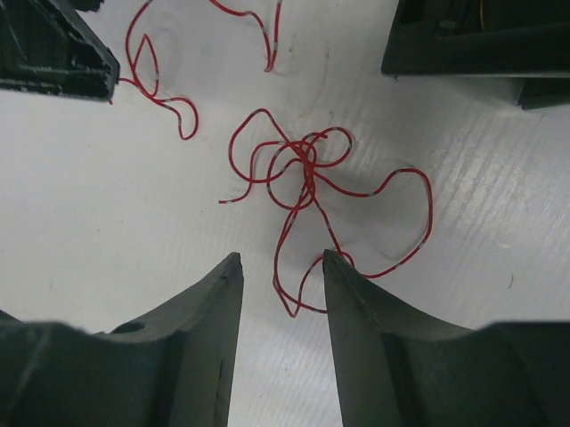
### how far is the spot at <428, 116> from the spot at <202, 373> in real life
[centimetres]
13.0 centimetres

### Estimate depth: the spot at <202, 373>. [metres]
0.086 metres.

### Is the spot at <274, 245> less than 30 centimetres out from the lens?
yes

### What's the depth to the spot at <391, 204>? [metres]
Depth: 0.159 metres.

